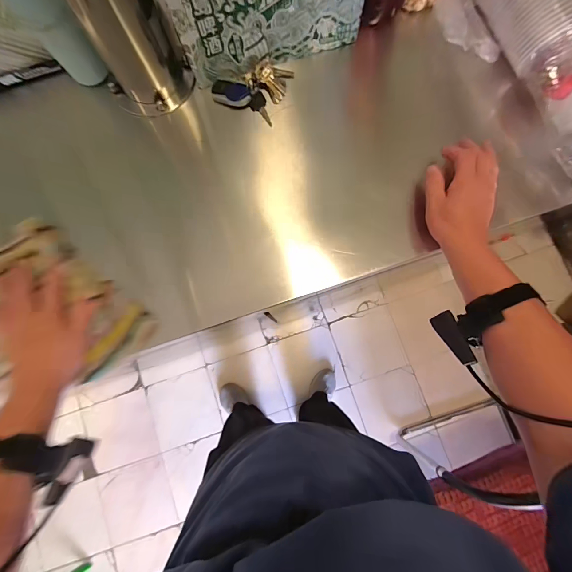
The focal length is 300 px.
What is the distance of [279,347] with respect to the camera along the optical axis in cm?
145.1

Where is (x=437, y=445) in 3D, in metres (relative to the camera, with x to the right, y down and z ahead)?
(0.704, 0.742, 1.367)

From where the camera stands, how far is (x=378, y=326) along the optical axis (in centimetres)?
146.3

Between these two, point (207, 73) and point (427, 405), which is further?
point (427, 405)

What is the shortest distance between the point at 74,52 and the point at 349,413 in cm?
146.2

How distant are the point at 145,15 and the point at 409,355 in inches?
58.30

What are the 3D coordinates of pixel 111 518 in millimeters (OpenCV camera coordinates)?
(-839, 1122, 1423)

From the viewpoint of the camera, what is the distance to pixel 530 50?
1.444 feet

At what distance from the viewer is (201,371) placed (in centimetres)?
144.5

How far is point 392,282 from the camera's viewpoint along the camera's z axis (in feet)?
4.734

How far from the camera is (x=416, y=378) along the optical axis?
1420 millimetres

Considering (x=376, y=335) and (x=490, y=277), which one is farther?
(x=376, y=335)

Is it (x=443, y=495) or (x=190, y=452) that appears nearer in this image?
(x=443, y=495)

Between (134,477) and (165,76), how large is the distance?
1.742m

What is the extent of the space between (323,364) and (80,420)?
1.198 m

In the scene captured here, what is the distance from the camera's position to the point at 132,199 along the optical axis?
983 millimetres

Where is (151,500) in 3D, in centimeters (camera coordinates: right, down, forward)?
(-68.0, 109.0, 149.7)

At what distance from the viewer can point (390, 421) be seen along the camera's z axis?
4.515ft

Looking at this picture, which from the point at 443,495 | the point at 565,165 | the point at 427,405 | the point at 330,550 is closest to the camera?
the point at 330,550

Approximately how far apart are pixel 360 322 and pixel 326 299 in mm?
201

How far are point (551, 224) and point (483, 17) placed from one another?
161.3 cm

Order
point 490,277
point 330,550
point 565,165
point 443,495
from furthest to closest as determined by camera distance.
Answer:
point 443,495 > point 565,165 > point 490,277 > point 330,550

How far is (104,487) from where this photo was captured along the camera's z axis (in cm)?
143.2
